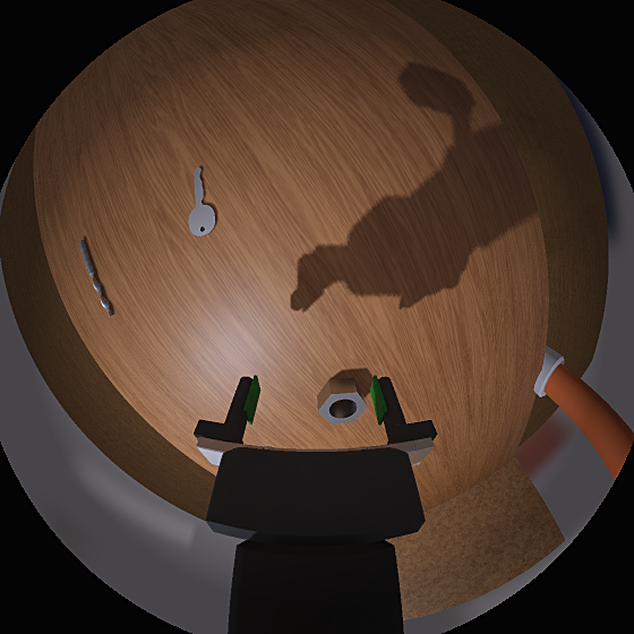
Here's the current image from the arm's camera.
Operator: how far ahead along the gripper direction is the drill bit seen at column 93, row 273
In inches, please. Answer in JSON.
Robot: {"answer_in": 2}
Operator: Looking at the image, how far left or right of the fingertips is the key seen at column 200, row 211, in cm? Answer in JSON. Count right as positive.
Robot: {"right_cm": -8}
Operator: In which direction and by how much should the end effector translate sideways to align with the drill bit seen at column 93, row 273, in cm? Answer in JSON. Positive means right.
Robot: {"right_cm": -23}
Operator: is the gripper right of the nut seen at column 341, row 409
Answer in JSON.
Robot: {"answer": false}
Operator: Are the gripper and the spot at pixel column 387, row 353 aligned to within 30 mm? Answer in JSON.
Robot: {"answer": false}
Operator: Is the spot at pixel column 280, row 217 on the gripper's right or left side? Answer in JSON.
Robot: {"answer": "left"}
